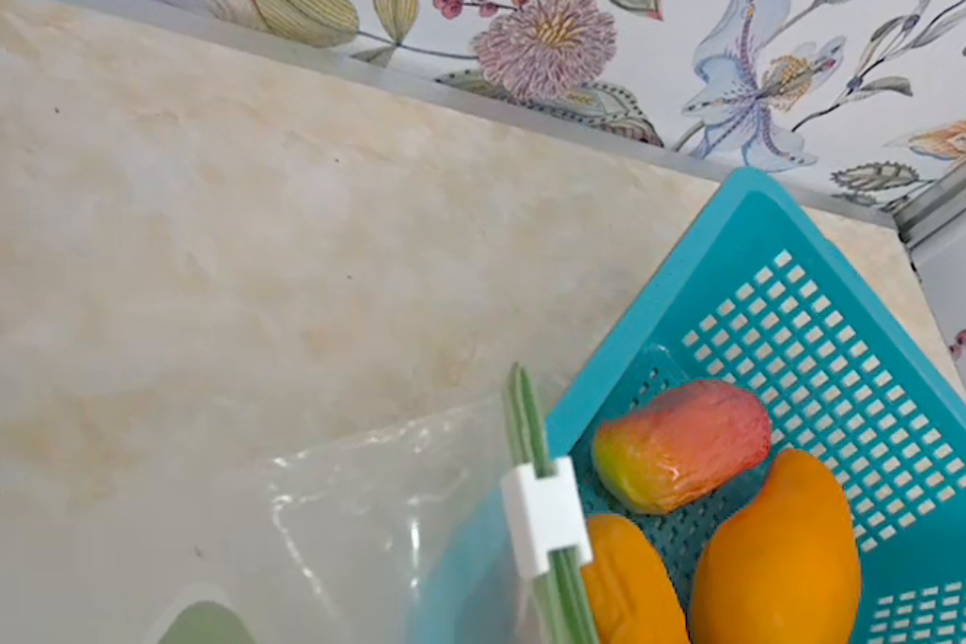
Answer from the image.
**Question:** To grasp the mango located at [693, 435], what opening width is needed? No need to be exact.
**Answer:** About 50 millimeters.

**Question:** how far the mango located at [693, 435] from the basket located at [761, 314]
No need to be exact.
**Answer:** About 105 millimeters.

